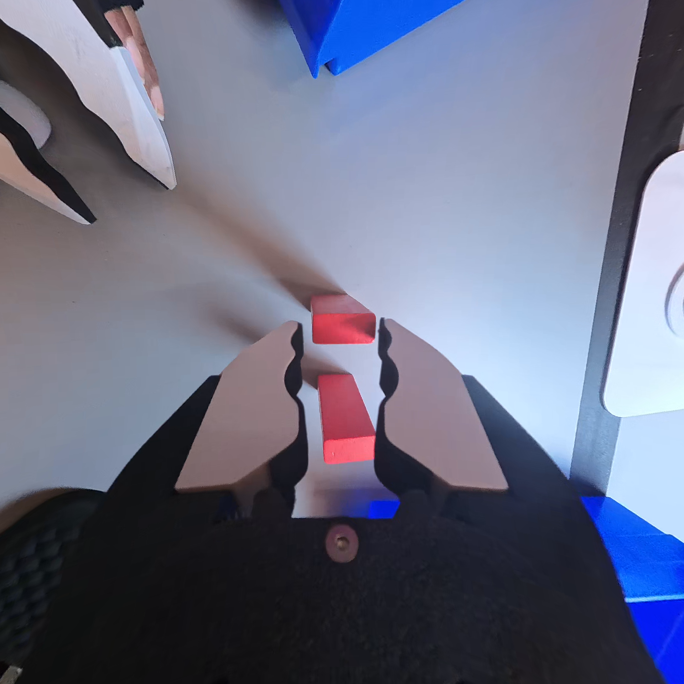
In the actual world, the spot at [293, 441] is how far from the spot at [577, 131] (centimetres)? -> 28.9
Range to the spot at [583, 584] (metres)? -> 0.048
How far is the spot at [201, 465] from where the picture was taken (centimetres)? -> 6.6
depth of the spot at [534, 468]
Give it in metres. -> 0.065
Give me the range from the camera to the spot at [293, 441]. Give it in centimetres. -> 7.2
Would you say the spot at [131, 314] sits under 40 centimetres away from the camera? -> yes
